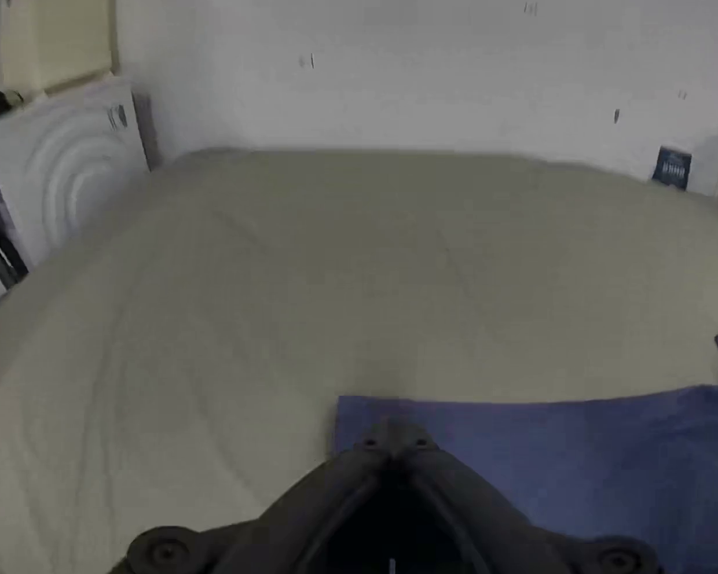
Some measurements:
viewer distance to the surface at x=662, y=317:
26.9 cm
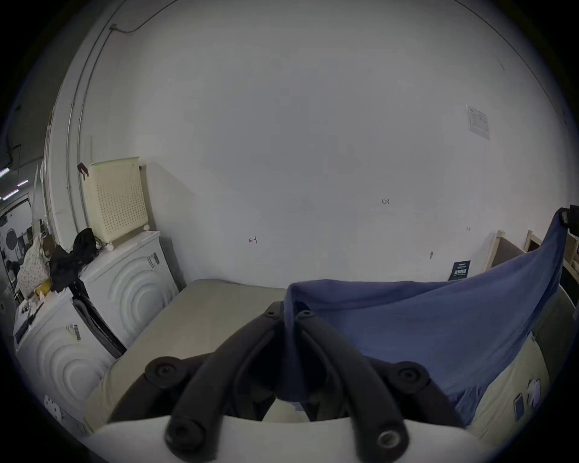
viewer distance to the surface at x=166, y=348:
47.5 cm
